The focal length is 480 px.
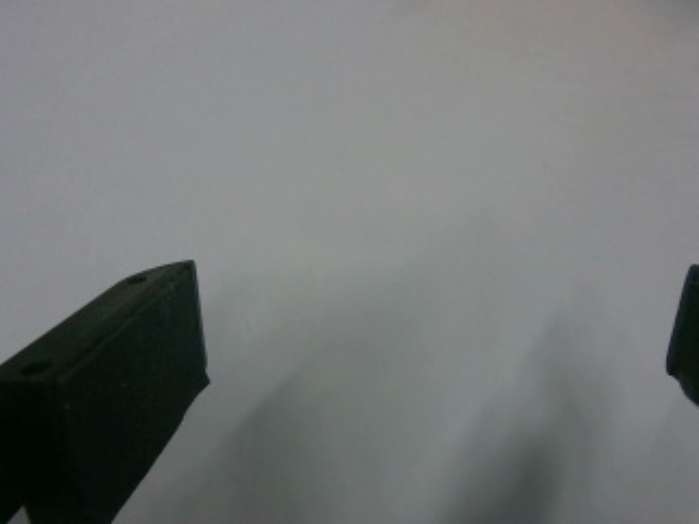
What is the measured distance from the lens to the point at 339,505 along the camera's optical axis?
10.5cm

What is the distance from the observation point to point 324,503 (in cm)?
10.6

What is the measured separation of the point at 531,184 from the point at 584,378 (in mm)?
76

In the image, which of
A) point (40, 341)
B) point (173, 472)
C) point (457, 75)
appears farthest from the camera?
point (457, 75)

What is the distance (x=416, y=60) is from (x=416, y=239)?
4.17 inches

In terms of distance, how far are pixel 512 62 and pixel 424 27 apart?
47 mm

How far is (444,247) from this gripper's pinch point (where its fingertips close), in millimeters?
41

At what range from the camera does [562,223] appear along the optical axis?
6.26 inches

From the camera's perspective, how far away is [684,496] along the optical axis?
108 mm

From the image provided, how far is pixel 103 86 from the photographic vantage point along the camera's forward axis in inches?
7.46

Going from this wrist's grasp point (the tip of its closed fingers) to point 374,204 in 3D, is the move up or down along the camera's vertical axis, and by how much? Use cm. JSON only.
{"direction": "up", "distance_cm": 2.7}

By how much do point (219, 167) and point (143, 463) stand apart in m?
0.113

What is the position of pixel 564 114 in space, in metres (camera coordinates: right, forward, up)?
(0.093, 0.197, 0.064)

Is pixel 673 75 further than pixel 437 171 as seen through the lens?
Yes

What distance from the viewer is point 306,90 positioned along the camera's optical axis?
0.195 m

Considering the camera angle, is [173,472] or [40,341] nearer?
[40,341]

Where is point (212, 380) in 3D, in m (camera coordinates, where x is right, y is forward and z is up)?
(-0.034, 0.122, -0.030)

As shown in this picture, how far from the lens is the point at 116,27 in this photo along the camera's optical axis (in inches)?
8.42

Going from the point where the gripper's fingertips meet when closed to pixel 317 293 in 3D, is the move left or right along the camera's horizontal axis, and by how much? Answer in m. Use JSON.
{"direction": "left", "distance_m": 0.028}

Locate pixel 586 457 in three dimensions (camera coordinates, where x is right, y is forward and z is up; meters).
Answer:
(0.059, 0.113, -0.049)

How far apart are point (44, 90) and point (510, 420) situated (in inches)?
7.78

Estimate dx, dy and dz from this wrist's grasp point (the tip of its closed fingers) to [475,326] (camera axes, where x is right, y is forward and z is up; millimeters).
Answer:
(16, 21, -11)

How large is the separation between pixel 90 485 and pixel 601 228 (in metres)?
0.159

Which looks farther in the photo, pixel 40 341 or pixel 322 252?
pixel 322 252

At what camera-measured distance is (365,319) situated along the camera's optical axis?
133mm

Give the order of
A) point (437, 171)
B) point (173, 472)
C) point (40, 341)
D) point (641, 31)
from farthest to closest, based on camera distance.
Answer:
point (641, 31) > point (437, 171) > point (173, 472) > point (40, 341)

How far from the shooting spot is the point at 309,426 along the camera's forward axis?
0.115m
